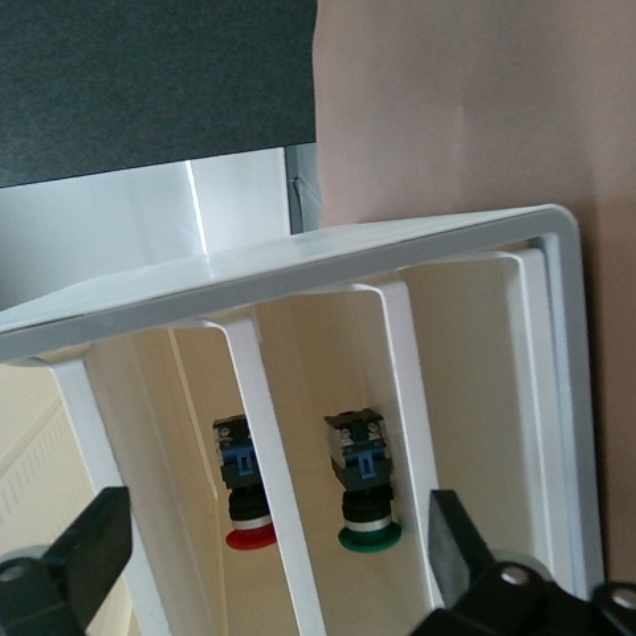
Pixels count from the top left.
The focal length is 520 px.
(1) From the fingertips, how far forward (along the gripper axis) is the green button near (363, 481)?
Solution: 5 inches
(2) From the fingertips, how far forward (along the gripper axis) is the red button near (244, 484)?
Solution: 5 inches
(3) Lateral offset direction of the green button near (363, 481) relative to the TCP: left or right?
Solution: right
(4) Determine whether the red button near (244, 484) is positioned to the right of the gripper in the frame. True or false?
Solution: false
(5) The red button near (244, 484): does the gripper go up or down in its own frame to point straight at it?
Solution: down
